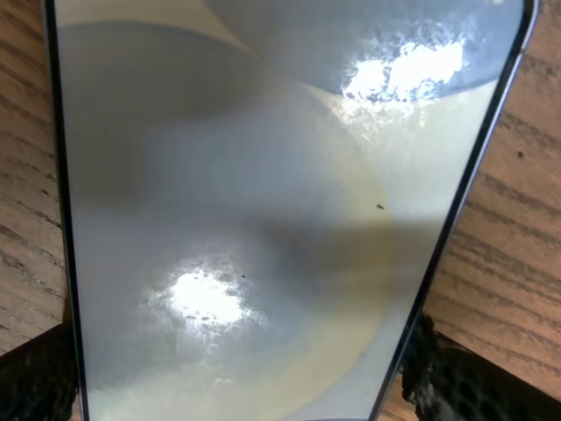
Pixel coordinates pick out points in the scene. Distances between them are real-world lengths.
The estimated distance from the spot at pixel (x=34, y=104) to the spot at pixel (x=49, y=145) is 0.8 centimeters.
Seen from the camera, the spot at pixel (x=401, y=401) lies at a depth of 11.0 centimeters.
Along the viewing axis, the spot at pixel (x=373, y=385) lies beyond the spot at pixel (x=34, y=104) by 3.5 centimeters.
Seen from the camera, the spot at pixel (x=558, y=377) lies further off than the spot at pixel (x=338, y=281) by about 2.3 centimeters.
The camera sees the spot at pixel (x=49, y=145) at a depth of 7.1 centimeters.
